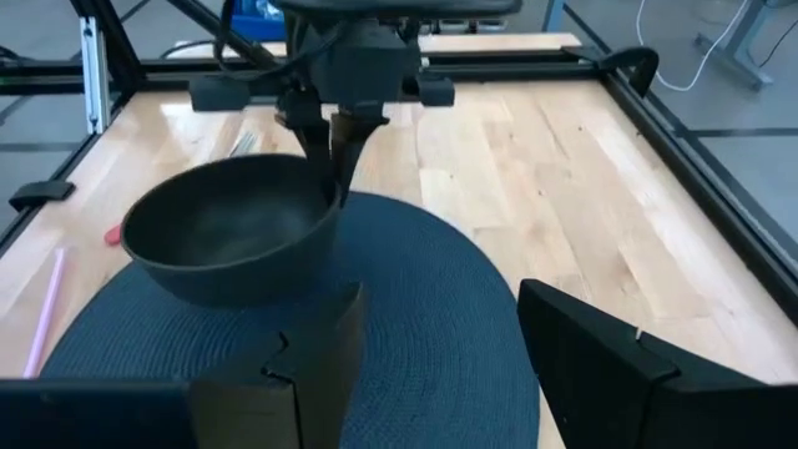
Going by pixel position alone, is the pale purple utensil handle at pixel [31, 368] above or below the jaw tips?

below

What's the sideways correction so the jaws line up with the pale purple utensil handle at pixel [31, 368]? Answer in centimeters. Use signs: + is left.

29.9

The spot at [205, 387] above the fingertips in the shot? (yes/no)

no

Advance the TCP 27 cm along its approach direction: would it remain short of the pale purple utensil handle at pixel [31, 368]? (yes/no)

no

